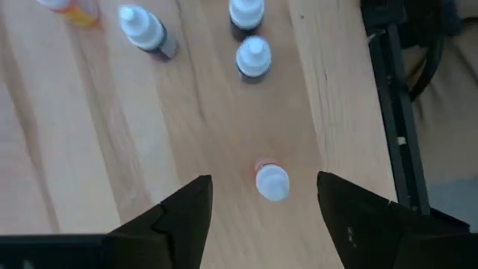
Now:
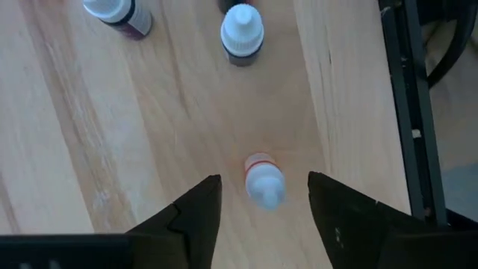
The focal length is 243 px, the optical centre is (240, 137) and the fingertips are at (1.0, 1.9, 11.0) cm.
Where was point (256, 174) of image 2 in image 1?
[264, 173]
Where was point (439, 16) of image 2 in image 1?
[415, 42]
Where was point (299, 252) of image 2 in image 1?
[302, 245]
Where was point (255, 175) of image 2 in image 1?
[264, 174]
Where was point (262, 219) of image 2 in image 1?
[269, 213]
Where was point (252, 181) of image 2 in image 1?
[262, 180]
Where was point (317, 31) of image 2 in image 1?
[315, 57]
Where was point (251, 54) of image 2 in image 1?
[260, 75]
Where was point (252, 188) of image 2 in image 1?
[262, 186]
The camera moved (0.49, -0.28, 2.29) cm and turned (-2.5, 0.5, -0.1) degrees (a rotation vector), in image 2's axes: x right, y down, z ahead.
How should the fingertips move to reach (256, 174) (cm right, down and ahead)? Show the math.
In image 1: (264, 173)
Lens distortion: small
With the camera's turn undone = (264, 173) rotated by (2.5, -0.5, 0.1) degrees = (262, 162)
Disparity in y = 162 − 174 = -12 px
Pixels from centre = 162 − 137 = 25 px
Depth = (focal length × move down − pixels from centre × move ahead) ÷ disparity = (243 × (-0.28) − 25 × 2.29) ÷ (-12) = (-68.04 − 57.25) ÷ (-12) = -125.29 ÷ (-12) = 10.4 cm
Right of the camera = (x − centre x) × depth ÷ focal length = (256 − 240) × 10.4 ÷ 243 = 0.7 cm
Down from the camera = (y − centre y) × depth ÷ focal length = (174 − 137) × 10.4 ÷ 243 = 1.6 cm
Offset = (right, down, depth) − fingertips = (0.7, 1.6, 10.4) − (1.0, 1.9, 11.0) = (-0.3, -0.3, -0.6) cm
Between the fingers? yes
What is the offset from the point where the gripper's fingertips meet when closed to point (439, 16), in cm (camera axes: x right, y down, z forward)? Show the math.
In image 1: (415, 42)
Lens distortion: small
With the camera's turn undone = (415, 42) rotated by (2.5, -0.5, 0.1) degrees = (415, 31)
Disparity in x = 415 − 439 = -24 px
Pixels from centre = 415 − 240 = 175 px
Depth = (focal length × move right − pixels from centre × move ahead) ÷ disparity = (243 × 0.49 − 175 × 2.29) ÷ (-24) = (119.07 − 400.75) ÷ (-24) = -281.68 ÷ (-24) = 11.7 cm
Right of the camera ≈ 9.7 cm
Down from the camera ≈ -5.9 cm
Offset = (right, down, depth) − fingertips = (9.7, -5.9, 11.7) − (1.0, 1.9, 11.0) = (8.7, -7.8, 0.7) cm
Between the fingers? no
